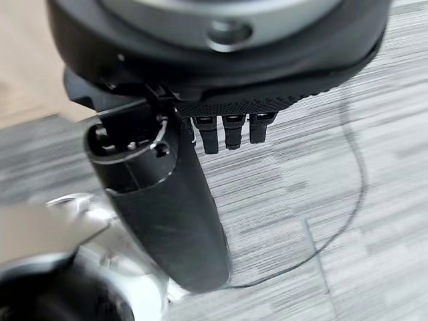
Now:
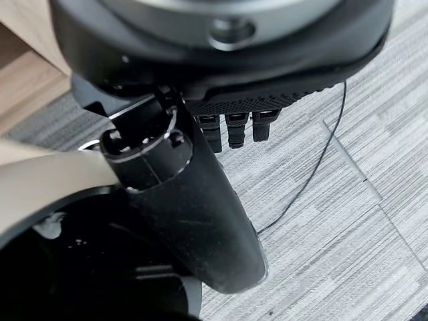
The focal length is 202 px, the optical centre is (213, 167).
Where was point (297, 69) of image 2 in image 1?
on the gripper
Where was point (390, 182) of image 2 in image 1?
[348, 307]
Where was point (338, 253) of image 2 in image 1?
out of view
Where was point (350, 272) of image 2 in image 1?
out of view
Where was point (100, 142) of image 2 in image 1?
on the gripper
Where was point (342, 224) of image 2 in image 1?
out of view
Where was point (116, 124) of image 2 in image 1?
on the gripper
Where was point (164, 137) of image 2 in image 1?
moved
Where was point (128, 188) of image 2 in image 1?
on the gripper
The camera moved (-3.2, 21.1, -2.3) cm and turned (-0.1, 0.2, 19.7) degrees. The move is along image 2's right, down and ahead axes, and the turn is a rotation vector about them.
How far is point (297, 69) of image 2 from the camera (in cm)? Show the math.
Match in image 1: it moves with the camera, so can't triangulate
Estimated depth ≈ 5.2 cm
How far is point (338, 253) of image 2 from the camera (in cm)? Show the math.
Match in image 1: out of view, so can't triangulate
Estimated depth ≈ 62.5 cm
